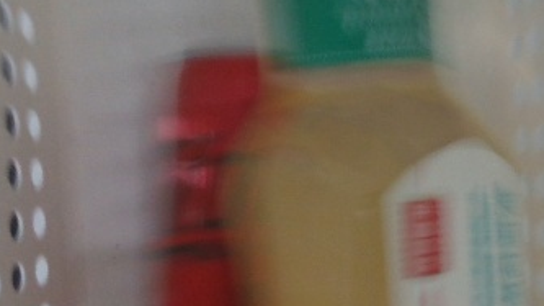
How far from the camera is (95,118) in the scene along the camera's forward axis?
0.260 metres

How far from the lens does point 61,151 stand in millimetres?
257

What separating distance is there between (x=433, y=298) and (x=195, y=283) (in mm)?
75

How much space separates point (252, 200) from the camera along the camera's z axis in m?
0.198

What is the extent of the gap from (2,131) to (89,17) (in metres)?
0.053

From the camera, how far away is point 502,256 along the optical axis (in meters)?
0.205

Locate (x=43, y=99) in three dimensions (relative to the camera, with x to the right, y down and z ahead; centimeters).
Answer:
(-7.2, -1.7, 25.0)

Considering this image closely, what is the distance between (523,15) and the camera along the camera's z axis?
10.51 inches

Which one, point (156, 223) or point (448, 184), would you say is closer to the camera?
point (448, 184)

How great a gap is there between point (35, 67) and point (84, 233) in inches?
2.25

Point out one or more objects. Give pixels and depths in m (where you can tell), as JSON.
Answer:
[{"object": "red can", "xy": [205, 282], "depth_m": 0.227}, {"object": "yellow tea bottle", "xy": [381, 265]}]

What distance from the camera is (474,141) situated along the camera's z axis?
0.674 ft

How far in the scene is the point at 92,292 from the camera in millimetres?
263

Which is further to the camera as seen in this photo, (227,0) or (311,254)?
(227,0)

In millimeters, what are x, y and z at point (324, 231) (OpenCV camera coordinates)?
(14, 21, 193)

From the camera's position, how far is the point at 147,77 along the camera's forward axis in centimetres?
25.9

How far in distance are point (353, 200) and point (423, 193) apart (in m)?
0.019

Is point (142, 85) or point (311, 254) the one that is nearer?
point (311, 254)
